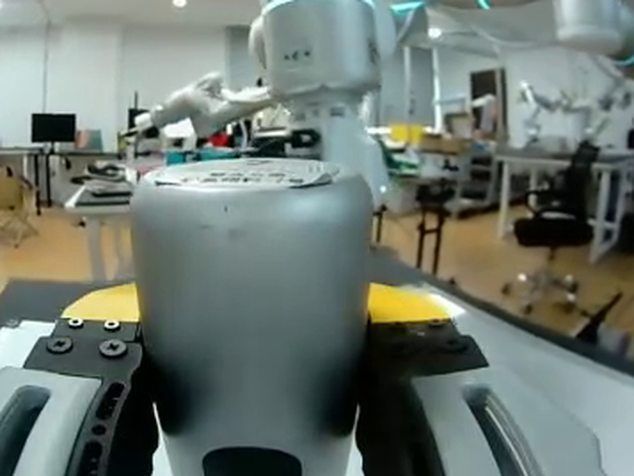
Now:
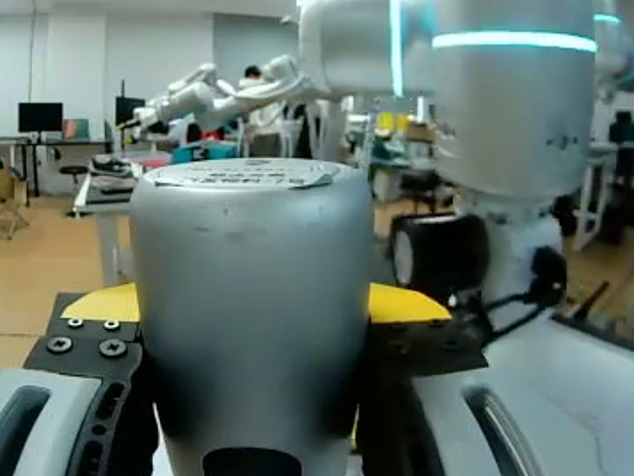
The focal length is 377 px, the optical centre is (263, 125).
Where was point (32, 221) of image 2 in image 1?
[42, 229]
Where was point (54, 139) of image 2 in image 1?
[66, 149]
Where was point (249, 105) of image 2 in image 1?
[243, 109]
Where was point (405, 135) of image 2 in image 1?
[420, 147]
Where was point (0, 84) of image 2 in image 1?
[16, 95]
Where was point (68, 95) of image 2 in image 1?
[82, 106]
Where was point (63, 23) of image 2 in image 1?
[76, 36]
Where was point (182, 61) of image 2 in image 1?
[193, 72]
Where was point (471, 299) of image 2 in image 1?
hidden
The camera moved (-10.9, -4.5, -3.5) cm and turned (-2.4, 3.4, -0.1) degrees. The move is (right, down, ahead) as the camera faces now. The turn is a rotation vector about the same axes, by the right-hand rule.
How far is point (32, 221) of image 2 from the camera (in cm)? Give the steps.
In image 1: (42, 229)
Lens distortion: too large to triangulate
Depth by eye: about 316.2 cm
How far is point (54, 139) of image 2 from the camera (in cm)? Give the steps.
In image 1: (66, 149)
Lens distortion: too large to triangulate
Depth by eye: about 408.0 cm
